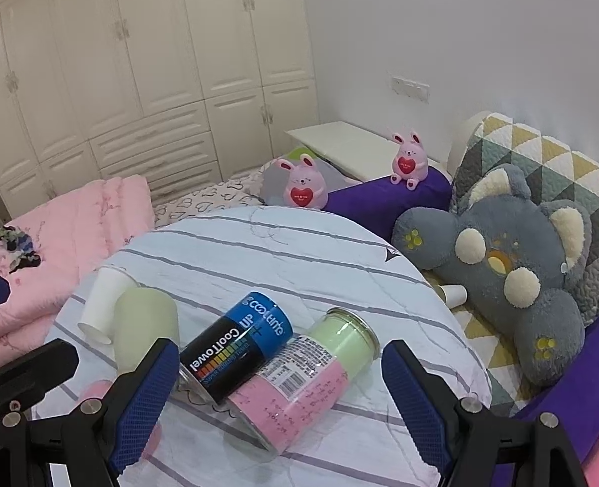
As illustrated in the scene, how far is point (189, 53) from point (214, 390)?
1963 millimetres

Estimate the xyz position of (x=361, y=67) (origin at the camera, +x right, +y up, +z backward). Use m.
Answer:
(0.355, 0.978, -1.485)

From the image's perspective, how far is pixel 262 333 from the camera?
0.278 metres

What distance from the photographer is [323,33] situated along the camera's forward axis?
1641 millimetres

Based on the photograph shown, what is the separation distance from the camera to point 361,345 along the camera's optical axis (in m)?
0.253

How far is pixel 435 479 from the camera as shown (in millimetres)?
188

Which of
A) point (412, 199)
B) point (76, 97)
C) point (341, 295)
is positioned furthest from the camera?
point (76, 97)

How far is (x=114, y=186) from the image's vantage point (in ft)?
4.368

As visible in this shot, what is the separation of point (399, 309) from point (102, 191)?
144.6 cm

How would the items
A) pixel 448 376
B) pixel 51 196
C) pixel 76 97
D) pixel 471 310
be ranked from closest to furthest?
pixel 448 376
pixel 471 310
pixel 76 97
pixel 51 196

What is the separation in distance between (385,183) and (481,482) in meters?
0.905

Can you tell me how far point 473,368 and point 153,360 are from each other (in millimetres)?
335

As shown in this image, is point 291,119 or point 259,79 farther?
point 291,119

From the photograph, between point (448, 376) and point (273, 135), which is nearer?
point (448, 376)

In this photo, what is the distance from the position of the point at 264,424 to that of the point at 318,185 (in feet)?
2.096

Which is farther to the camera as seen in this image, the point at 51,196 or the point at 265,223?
the point at 51,196

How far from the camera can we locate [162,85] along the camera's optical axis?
1.601m

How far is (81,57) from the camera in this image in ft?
4.107

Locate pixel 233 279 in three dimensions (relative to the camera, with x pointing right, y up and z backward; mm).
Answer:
(-90, -49, -416)

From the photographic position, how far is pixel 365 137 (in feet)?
5.248

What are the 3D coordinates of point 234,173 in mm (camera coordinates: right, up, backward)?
(-458, 506, -2127)

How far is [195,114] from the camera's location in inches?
70.68

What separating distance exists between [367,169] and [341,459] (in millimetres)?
1176
